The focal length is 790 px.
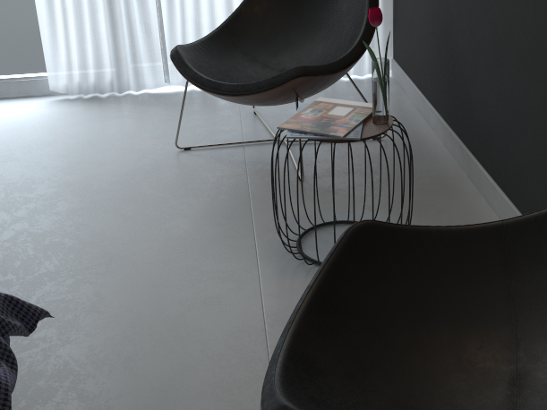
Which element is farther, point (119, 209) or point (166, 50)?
point (166, 50)

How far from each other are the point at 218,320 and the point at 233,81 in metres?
1.35

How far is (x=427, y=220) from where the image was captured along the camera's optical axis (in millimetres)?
2751

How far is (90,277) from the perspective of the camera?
2.54 meters

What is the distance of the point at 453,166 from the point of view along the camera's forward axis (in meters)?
3.16

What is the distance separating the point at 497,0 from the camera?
2563 mm

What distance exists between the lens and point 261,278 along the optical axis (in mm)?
2468

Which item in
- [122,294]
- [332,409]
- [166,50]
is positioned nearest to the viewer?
[332,409]

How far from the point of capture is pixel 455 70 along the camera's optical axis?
3.12 m

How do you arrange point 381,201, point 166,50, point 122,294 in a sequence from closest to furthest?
1. point 122,294
2. point 381,201
3. point 166,50

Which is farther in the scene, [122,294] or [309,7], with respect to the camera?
[309,7]

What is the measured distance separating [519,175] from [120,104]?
2263 mm

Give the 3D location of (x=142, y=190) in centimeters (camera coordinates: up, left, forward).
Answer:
(6, 51, 311)

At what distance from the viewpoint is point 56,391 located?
204 centimetres

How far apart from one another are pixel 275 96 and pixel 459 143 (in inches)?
30.2

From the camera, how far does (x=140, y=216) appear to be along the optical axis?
2.90m

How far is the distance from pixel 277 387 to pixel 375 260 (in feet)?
1.60

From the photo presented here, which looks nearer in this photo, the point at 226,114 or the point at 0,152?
the point at 0,152

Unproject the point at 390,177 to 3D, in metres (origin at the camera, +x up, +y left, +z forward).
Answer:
(0.11, -0.46, 3.09)

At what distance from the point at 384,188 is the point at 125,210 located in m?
0.97

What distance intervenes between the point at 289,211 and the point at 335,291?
120 cm

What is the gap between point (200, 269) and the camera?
254 cm

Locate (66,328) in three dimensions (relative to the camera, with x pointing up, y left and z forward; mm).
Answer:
(-346, 581, 2287)
